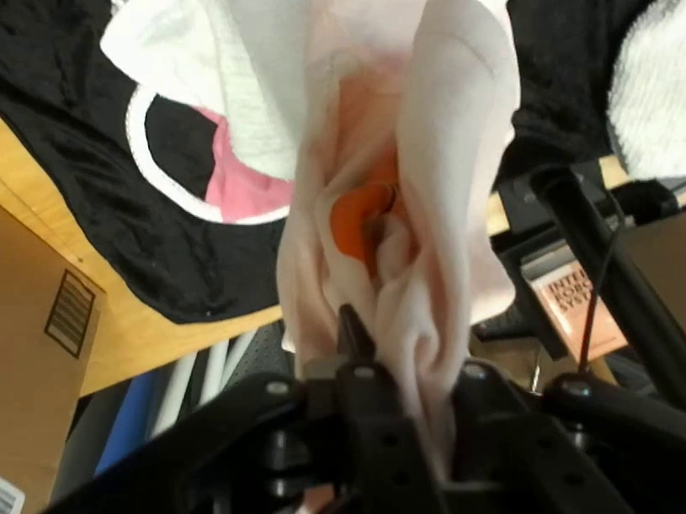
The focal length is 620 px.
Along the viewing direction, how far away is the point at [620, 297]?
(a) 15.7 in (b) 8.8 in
a
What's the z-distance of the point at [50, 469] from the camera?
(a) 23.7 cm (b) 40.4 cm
b
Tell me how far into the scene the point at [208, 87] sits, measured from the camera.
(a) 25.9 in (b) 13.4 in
b
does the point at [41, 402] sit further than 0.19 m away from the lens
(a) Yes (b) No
a
